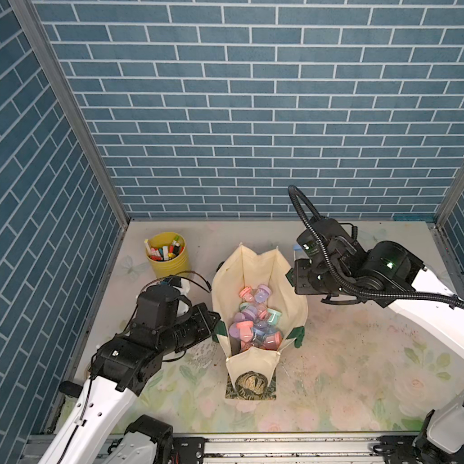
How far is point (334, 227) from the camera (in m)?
0.48
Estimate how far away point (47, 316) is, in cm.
83.8
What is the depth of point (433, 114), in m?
0.96
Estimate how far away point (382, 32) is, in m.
0.80
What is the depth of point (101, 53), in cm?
83.4
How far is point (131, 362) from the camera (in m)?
0.49
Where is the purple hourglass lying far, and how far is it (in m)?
(261, 292), 0.952 m
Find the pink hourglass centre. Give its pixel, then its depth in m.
(245, 292), 0.972 m
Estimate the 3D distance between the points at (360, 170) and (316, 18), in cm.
47.8
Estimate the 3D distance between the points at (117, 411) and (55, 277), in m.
0.55
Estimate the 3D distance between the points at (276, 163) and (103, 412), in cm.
84.8
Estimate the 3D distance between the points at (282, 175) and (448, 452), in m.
0.86
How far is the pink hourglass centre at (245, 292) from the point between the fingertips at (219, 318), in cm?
23.6
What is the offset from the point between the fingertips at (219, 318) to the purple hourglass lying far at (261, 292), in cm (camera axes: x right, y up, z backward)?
8.8, 3.2, -21.0
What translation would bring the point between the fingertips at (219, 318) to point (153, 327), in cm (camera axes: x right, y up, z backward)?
-7.4, 3.0, 20.8
